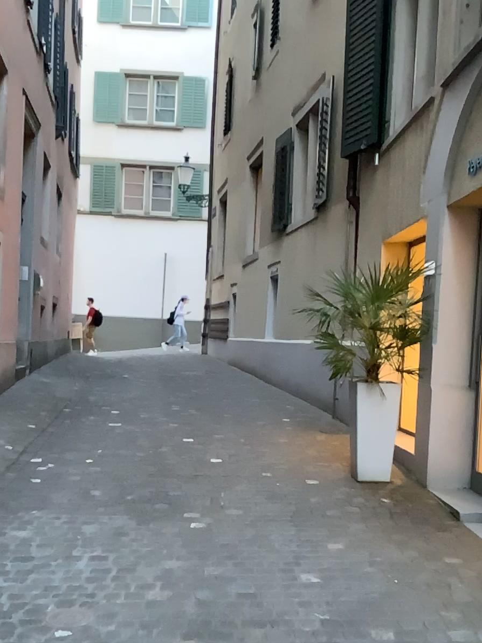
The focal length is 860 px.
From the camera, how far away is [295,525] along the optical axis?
15.3 feet

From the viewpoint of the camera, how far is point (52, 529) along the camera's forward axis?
4455 millimetres

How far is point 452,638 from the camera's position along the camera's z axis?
3217 mm

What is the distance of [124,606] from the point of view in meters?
3.44

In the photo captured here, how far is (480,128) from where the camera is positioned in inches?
196

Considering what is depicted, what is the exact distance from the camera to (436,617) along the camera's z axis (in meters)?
3.41

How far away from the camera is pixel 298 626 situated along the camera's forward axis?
3294mm

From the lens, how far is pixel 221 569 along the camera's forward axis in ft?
12.9
